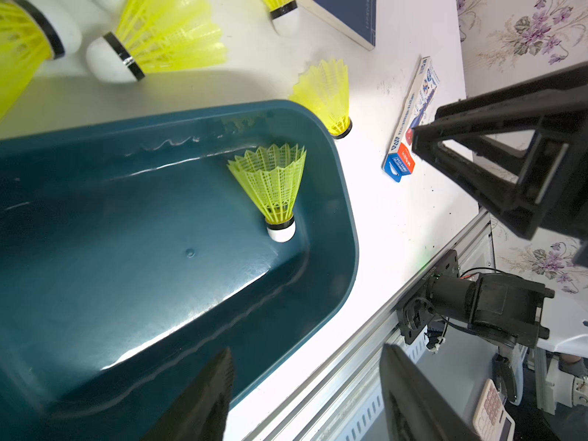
The spot at column 383, row 108 lies at roughly 13 inches from the camera.
The spot at column 225, row 264 lies at roughly 9 inches from the camera.
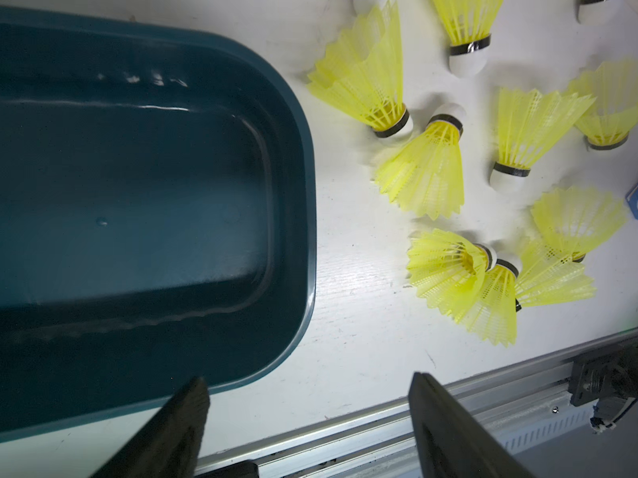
The spot at column 53, row 26 lies at roughly 4 inches from the camera.
The spot at column 475, row 262 lies at roughly 9 inches from the camera.
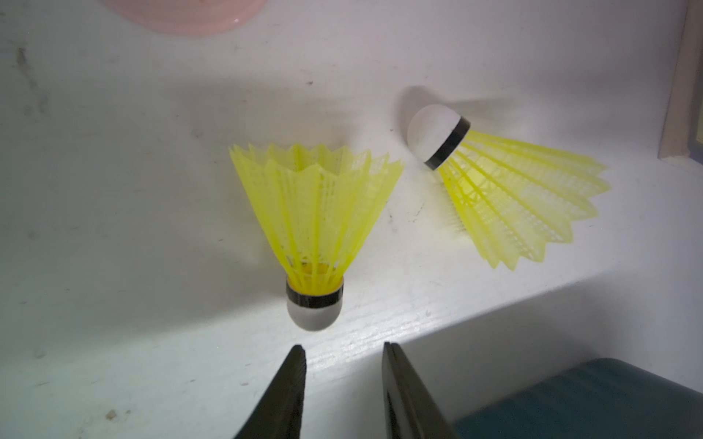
The spot at column 150, row 296 lies at roughly 4 inches from the camera.
The spot at column 144, row 301 lies at roughly 4 inches from the camera.
